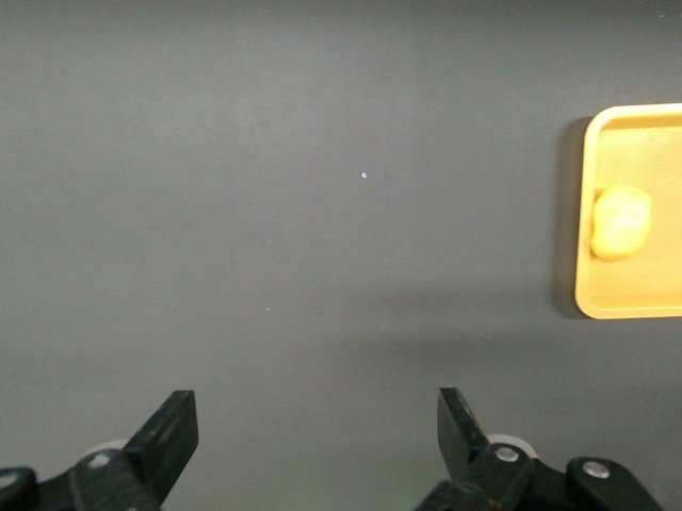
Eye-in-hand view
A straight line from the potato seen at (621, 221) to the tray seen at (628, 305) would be 12 cm long.
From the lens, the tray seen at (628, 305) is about 53 cm away.
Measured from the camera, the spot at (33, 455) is 61 cm away.
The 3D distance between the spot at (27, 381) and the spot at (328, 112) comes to 57 cm.
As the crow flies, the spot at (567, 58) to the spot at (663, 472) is 59 cm.
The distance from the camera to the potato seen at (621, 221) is 49 cm.
